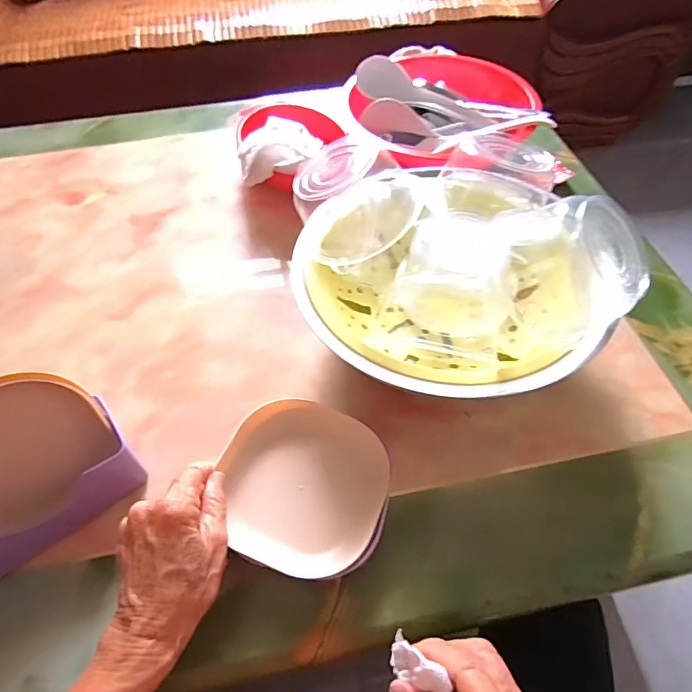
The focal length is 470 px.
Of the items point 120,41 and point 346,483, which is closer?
point 346,483

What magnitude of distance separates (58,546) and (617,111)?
5.610 ft

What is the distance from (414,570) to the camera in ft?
1.193

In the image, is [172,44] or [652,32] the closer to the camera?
[172,44]

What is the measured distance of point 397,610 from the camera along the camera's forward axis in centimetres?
34.8

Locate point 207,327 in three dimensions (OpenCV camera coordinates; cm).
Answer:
(-14.6, -1.9, 49.9)

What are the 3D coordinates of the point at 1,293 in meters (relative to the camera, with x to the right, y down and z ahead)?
(-0.392, -0.060, 0.539)

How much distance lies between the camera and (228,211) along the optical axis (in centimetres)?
61.0

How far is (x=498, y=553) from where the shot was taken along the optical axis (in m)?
0.362

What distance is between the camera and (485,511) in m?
0.379

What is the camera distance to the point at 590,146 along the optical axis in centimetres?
151.2

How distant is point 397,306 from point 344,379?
0.092 m

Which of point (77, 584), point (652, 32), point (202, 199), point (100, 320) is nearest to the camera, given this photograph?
point (77, 584)

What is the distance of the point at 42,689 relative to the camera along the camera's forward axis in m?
0.321

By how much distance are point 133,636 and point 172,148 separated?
2.076ft

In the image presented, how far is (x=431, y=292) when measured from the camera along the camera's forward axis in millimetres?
466

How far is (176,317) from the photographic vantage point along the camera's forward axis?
1.673 ft

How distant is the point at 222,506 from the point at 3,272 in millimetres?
429

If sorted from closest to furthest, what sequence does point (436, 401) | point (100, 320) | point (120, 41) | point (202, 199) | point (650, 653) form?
point (436, 401), point (100, 320), point (202, 199), point (650, 653), point (120, 41)

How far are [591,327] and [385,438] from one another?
0.195 metres

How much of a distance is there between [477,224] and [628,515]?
27.3cm

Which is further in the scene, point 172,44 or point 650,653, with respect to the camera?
point 172,44

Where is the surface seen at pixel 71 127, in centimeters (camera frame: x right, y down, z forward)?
(-43.2, -34.4, 74.4)
